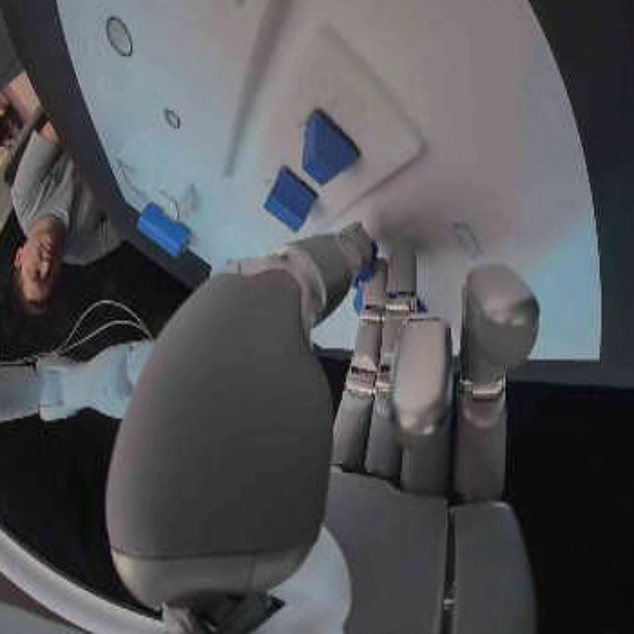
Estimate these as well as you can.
farther target (pixel (379, 60), pixel (448, 310)): pixel (448, 310)
pixel (499, 207) depth estimate: 8.5 cm
dist pixel (448, 310) to pixel (252, 73): 15.9 cm
sensor-to-pixel (252, 73) distance: 8.0 cm
pixel (297, 218) depth value: 11.8 cm
depth at pixel (183, 149): 13.8 cm
depth to pixel (374, 58): 6.5 cm
